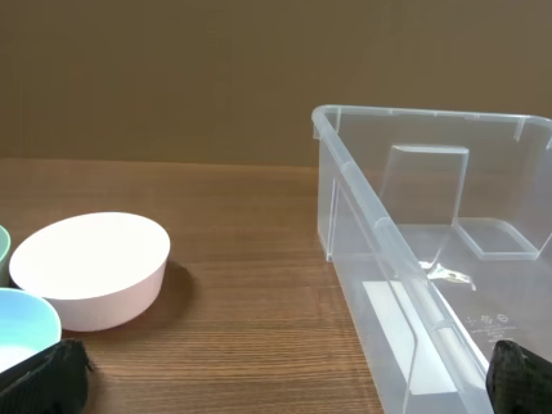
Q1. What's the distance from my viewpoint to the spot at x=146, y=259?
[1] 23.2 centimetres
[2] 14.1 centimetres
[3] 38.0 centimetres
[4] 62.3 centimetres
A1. [3]

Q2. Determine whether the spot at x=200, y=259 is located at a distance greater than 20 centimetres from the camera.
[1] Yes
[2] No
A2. [1]

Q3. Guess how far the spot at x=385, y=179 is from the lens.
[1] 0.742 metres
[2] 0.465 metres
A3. [2]

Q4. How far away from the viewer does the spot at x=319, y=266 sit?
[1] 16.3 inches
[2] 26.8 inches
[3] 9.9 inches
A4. [1]

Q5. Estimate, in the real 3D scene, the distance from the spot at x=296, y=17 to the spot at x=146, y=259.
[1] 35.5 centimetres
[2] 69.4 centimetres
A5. [1]

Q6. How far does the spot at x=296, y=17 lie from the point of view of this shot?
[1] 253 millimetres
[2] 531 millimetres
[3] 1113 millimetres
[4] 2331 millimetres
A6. [2]

